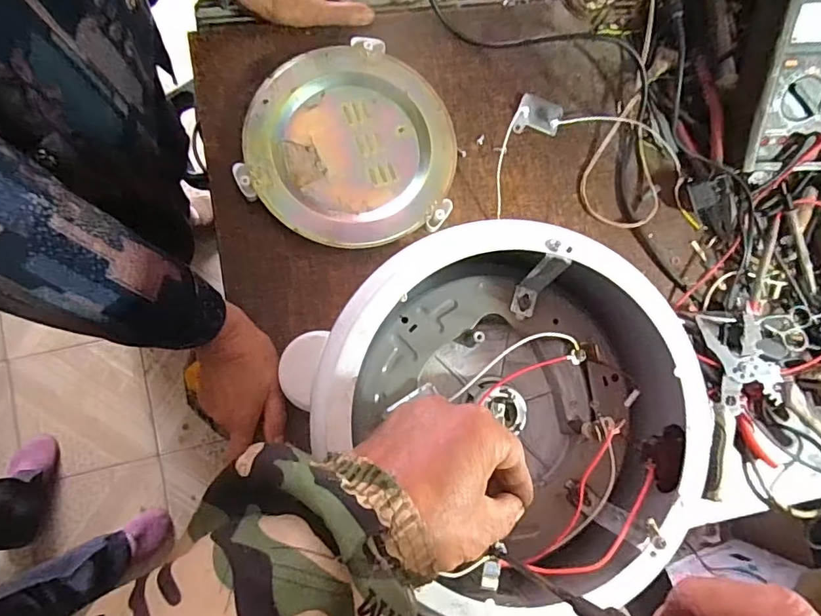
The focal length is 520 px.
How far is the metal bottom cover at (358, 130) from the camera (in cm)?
51.4
